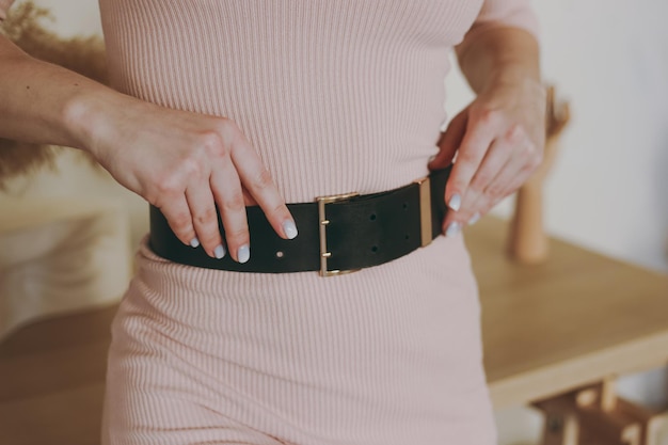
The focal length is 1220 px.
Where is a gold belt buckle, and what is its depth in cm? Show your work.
Pixel: (323, 233)
Edge pixels: (328, 275), (331, 195)
Size in pixels = sqrt((331 - 328)^2 + (275 - 195)^2) = 80 px
True size: about 6.5 cm
Depth = focal length * true size / size in pixels = 1220 * 6.5 / 80 = 99.1 cm
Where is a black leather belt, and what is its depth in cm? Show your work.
Pixel: (329, 232)
Edge pixels: (156, 253), (446, 210)
Size in pixels = sqrt((446 - 156)^2 + (253 - 210)^2) = 293 px
True size: about 24.1 cm
Depth = focal length * true size / size in pixels = 1220 * 24.1 / 293 = 100.3 cm
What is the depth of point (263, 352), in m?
1.003
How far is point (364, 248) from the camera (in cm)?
101.4
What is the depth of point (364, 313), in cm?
102.1
